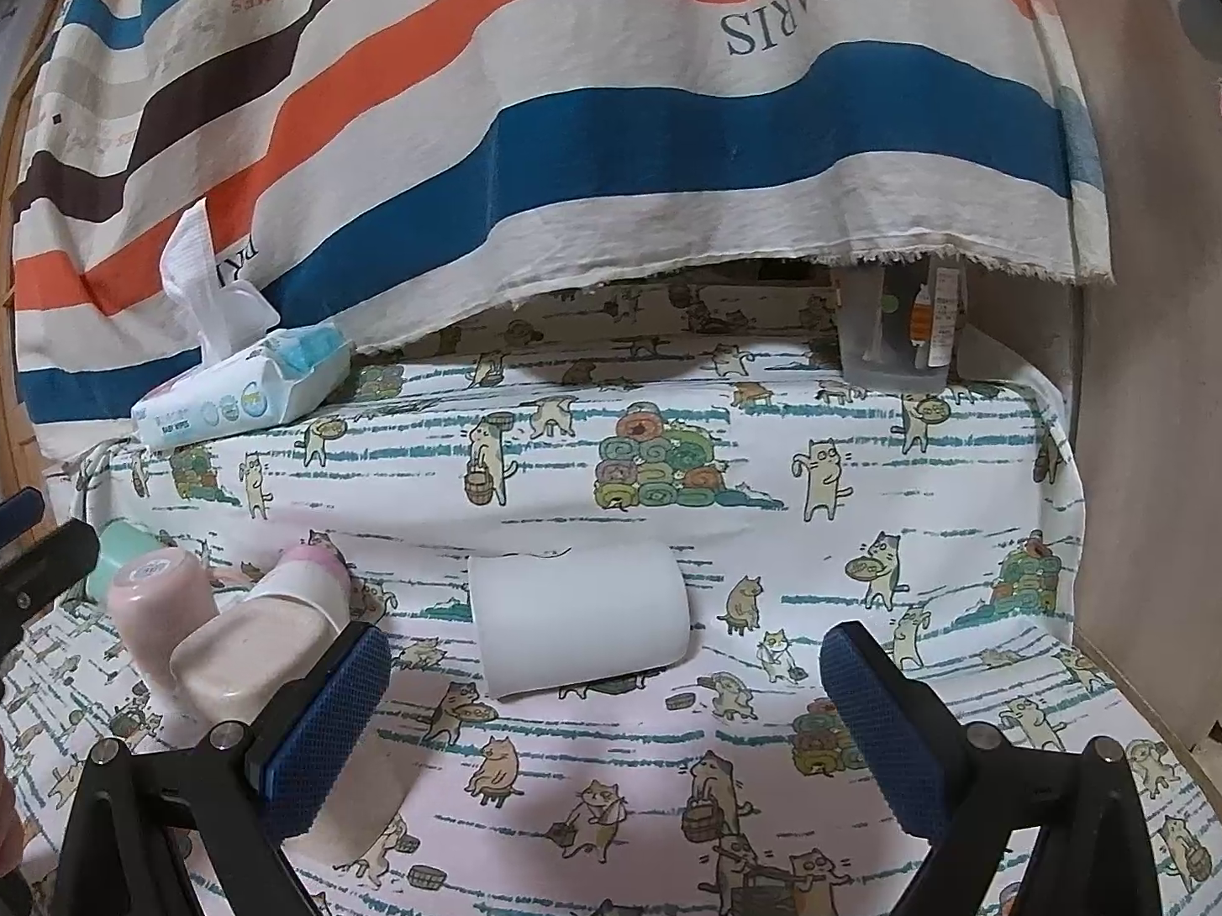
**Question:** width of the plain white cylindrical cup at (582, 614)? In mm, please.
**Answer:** About 71 mm, judging by the image.

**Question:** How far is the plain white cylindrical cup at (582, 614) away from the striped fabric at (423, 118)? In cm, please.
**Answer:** Around 33.4 cm, point to point.

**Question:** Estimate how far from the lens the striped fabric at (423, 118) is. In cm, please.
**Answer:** Somewhere near 27.5 cm.

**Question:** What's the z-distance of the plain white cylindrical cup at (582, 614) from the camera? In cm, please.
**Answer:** Somewhere near 24.9 cm.

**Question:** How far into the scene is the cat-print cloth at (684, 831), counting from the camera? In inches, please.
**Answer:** It's roughly 7.0 in from the lens.

